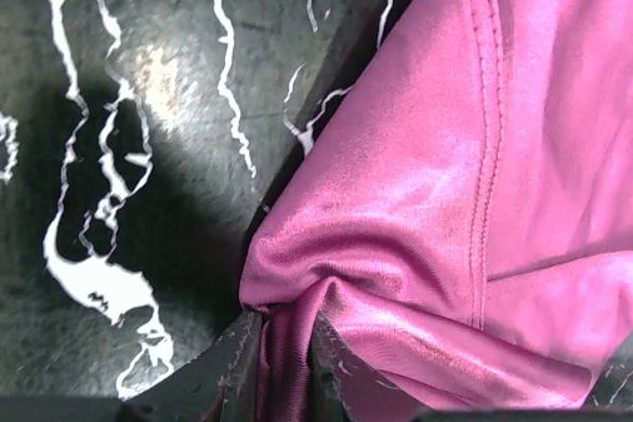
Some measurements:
| claw tip to the cloth seen at (481, 221) distance | 8.5 centimetres |
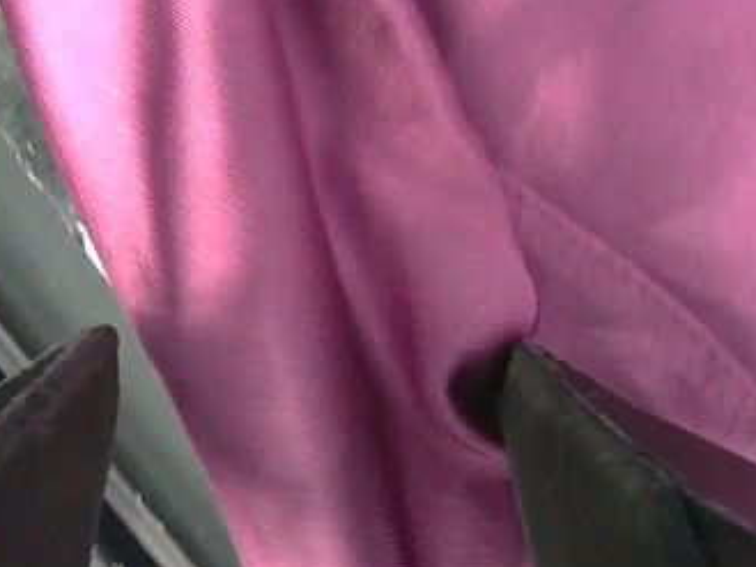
| claw tip to the cloth seen at (456, 19) distance | 6.0 centimetres |
